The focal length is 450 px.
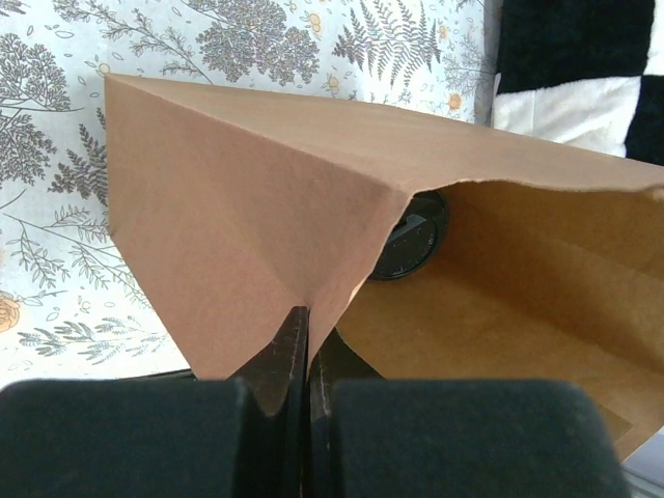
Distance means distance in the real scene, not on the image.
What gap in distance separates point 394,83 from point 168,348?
1.180 ft

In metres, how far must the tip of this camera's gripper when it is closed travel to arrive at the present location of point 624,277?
0.20

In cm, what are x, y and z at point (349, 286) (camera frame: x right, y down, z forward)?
(0.4, 0.9, 10.8)

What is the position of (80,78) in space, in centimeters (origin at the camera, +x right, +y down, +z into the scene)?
(-18.5, -12.5, 31.9)

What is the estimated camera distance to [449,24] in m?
0.54

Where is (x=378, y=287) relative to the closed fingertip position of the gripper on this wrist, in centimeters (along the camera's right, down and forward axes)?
(3.8, 0.6, 15.6)

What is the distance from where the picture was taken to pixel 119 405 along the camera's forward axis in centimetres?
3.2

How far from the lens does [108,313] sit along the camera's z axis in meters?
0.34

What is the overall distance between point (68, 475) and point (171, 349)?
37.4cm

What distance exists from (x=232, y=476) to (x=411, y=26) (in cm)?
55.0

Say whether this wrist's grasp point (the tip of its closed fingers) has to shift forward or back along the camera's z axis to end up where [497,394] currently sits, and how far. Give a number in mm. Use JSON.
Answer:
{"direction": "back", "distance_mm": 115}

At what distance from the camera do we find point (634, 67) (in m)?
0.48

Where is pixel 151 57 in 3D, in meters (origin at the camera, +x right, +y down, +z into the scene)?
(-0.142, -0.151, 0.347)

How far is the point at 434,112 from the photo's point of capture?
533 millimetres

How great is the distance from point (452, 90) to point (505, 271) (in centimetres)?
32.1

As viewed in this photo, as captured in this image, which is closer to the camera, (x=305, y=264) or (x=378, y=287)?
(x=305, y=264)

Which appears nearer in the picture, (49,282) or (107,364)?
(49,282)

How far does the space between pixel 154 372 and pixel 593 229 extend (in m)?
0.34

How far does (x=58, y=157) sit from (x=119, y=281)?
0.336ft

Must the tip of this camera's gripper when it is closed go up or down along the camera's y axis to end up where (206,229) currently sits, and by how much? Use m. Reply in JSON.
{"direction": "up", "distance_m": 0.028}

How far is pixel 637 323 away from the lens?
0.25 metres

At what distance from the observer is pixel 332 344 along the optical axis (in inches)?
4.13

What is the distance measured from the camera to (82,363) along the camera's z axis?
1.101ft

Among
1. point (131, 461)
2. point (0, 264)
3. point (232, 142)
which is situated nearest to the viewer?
point (131, 461)

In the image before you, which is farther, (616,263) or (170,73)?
(170,73)

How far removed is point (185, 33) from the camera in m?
0.36

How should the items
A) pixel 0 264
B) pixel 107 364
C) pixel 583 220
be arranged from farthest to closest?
1. pixel 107 364
2. pixel 0 264
3. pixel 583 220
